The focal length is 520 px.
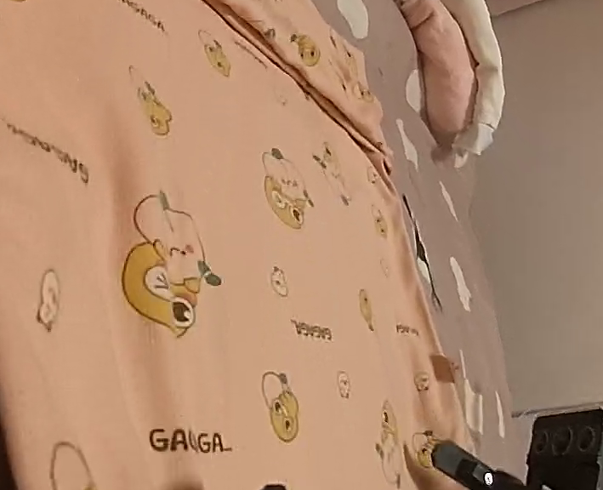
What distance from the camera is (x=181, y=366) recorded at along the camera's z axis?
149mm

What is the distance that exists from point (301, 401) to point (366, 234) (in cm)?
17.6

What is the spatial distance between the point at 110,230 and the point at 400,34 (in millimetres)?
671

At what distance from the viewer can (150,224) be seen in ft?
0.528

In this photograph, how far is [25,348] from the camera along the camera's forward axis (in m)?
0.094

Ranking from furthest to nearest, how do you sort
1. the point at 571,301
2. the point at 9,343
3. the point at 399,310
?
the point at 571,301, the point at 399,310, the point at 9,343

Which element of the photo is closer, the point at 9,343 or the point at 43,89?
the point at 9,343

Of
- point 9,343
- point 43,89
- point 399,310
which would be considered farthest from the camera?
point 399,310

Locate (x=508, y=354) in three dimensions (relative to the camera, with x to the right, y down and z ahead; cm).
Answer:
(51.4, 23.6, 119.4)

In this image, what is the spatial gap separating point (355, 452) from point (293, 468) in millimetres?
62

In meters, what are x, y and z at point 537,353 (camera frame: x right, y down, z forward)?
(0.583, 0.225, 1.161)

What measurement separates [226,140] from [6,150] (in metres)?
0.127

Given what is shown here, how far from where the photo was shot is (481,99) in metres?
0.747

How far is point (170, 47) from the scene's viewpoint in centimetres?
22.0

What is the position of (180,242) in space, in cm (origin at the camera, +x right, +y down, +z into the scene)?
(-4.0, -0.1, 17.2)

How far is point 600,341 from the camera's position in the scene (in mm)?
1099

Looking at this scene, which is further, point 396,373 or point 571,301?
point 571,301

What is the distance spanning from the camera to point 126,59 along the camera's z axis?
0.609 feet

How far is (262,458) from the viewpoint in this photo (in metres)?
0.168

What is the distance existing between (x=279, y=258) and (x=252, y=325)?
0.155ft

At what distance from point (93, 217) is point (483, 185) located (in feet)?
4.577

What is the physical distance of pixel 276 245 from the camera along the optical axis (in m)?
0.235

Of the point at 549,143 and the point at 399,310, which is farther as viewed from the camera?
the point at 549,143
